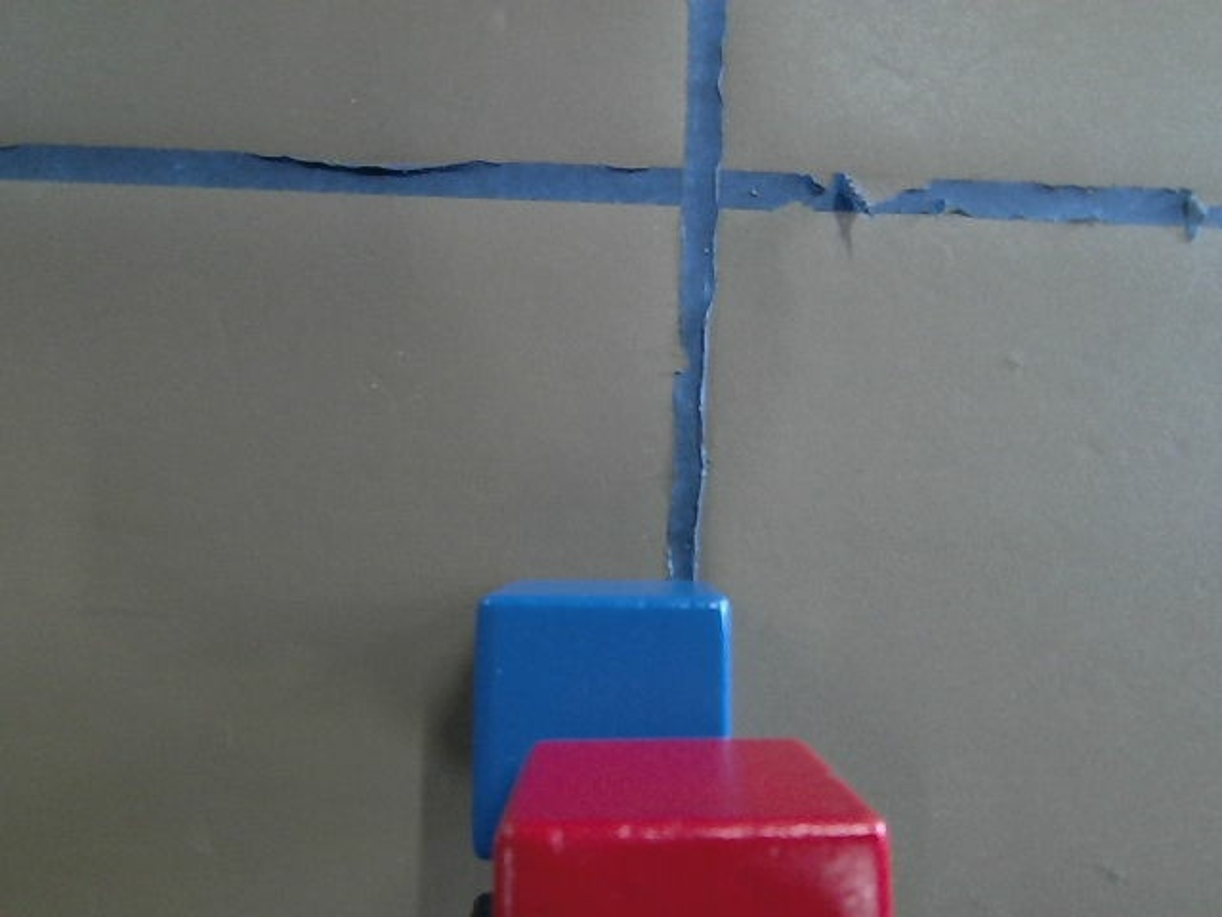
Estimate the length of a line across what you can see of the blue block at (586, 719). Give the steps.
Actual size ≈ 5.0 cm
Opposite edges: (476, 719), (730, 719)
Apparent size = 730 − 476 = 254 px
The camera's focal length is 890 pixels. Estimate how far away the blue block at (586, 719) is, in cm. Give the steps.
Distance = focal length × actual size ÷ apparent size = 890 × 5.0 ÷ 254 = 17.5 cm
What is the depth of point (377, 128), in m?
0.228
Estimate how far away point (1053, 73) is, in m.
0.228
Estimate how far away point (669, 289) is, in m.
0.225
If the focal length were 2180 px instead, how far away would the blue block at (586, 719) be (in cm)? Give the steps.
Distance = focal length × actual size ÷ apparent size = 2180 × 5.0 ÷ 254 = 42.9 cm
